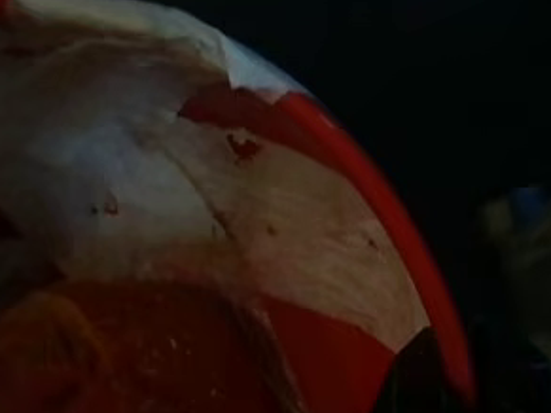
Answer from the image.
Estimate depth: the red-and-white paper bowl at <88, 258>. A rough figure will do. 15 cm.
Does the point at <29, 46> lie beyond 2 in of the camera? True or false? True.
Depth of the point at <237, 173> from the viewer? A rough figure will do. 13 cm.
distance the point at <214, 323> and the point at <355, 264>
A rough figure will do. 3 cm.
